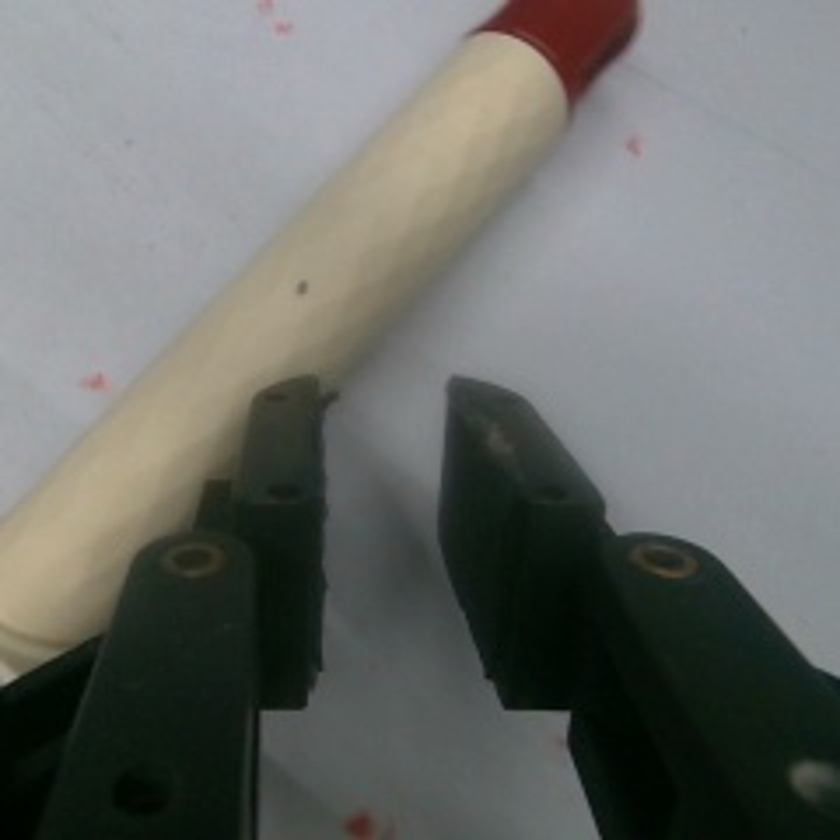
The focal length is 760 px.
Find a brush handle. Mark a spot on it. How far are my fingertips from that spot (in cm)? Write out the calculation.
Where the fingertips would meet: at (380, 464), depth ≈ 11.2 cm
Brush handle: at (316, 330), depth ≈ 11.3 cm
Forward = object depth − fingertip depth = 11.3 − 11.2 = 0.1 cm
Right of the fingertips ≈ -0.9 cm
Down from the fingertips ≈ -2.0 cm
Straight-line distance = √(forward² + right² + down²) = √(0.1² + (-0.9)² + (-2.0)²) = 2.2 cm
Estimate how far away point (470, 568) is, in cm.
8.6
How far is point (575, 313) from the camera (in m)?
0.13
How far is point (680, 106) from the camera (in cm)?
15.1
